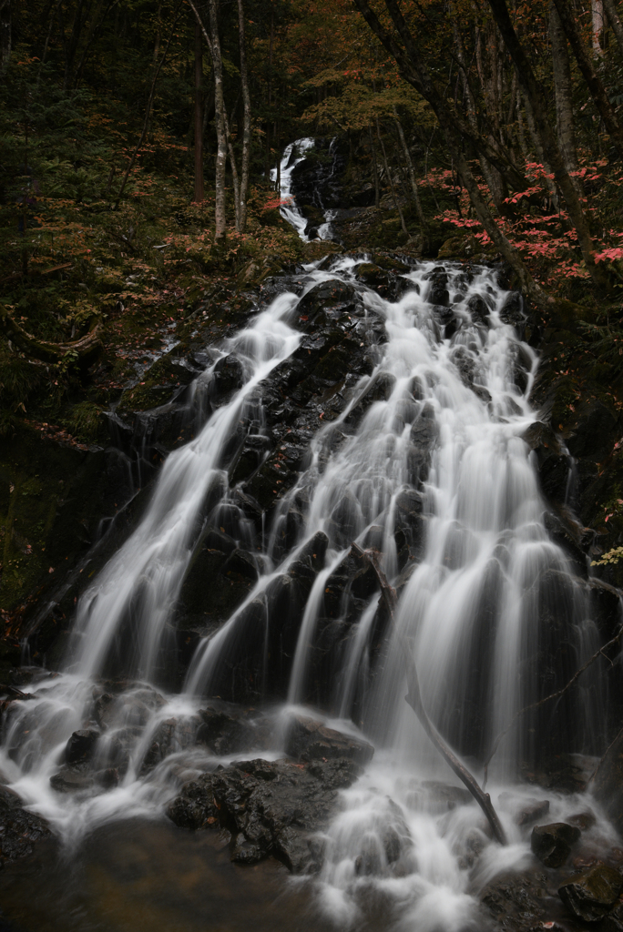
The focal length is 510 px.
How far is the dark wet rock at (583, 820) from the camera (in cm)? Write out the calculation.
Edge pixels: (567, 822), (594, 815)
Real size ≈ 24.4 cm
Size in the image = √((594 - 567)² + (822 - 815)²) = 28 px
Distance = focal length · real size / size in the image = 510 · 24.4 / 28 = 444.4 cm
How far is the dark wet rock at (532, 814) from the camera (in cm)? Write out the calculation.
Edge pixels: (514, 820), (549, 803)
Real size ≈ 35.4 cm
Size in the image = √((549 - 514)² + (820 - 803)²) = 39 px
Distance = focal length · real size / size in the image = 510 · 35.4 / 39 = 462.9 cm
